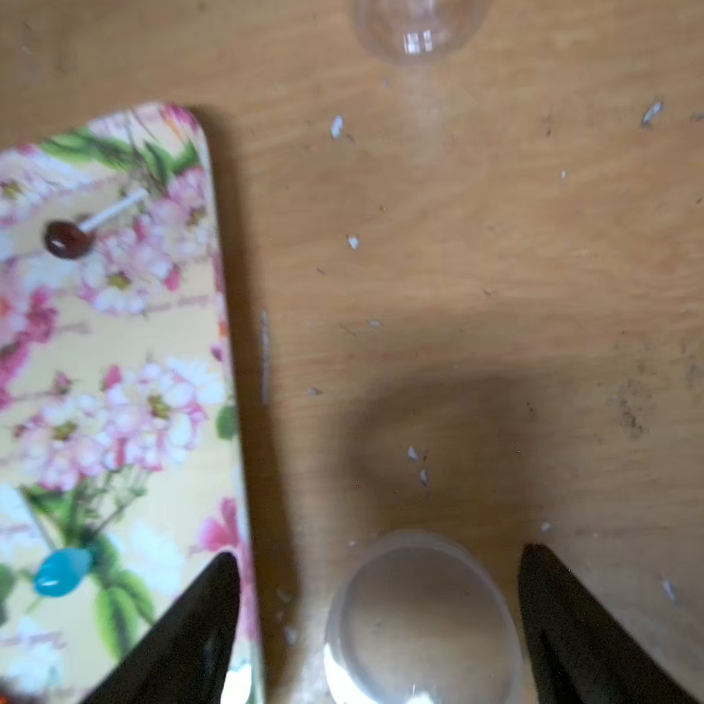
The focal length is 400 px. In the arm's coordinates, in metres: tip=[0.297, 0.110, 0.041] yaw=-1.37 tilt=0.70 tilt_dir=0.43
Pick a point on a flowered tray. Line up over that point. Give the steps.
Flowered tray: pixel (50, 378)
Going straight down, the gripper lands at: (392, 540)
Error right in the picture ~ -0.132 m
Error up in the picture ~ 0.048 m
Picture right, in the arm's axes = (cos(yaw), sin(yaw)) = (cos(-1.37), sin(-1.37)) = (0.199, -0.980)
Picture up, in the arm's axes = (-sin(yaw), cos(yaw)) = (0.980, 0.199)
Move = error right * picture right + error up * picture up = -0.132 * (0.199, -0.980) + 0.048 * (0.980, 0.199) = (0.021, 0.139) m
Target = tip + move = (0.297, 0.110) + (0.021, 0.139) = (0.318, 0.249) m
Length of the move = sqrt(0.021**2 + 0.139**2) = 0.141 m
Lined up before the move (within 0.02 m)? 0.141 >= 0.02, so no
